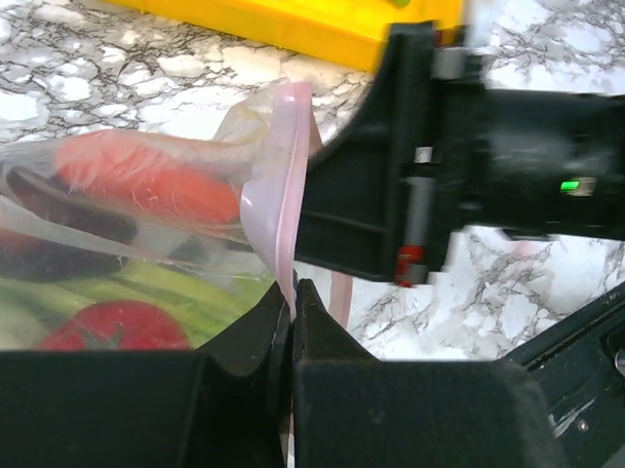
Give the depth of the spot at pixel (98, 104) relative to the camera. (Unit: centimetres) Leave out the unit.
32.9
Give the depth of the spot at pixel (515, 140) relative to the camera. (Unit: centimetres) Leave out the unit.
14.2
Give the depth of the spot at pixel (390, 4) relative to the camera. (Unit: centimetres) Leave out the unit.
46.5
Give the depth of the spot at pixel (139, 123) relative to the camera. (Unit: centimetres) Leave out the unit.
33.7
